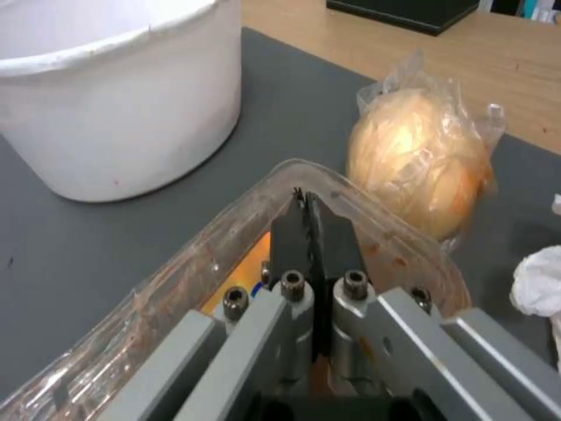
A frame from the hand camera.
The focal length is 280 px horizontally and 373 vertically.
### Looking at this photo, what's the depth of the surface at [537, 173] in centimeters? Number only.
19.5

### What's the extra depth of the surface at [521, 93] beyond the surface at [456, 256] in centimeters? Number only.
10.2

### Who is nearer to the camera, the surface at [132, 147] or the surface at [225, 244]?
surface at [225, 244]

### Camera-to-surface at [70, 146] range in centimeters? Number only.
18.4

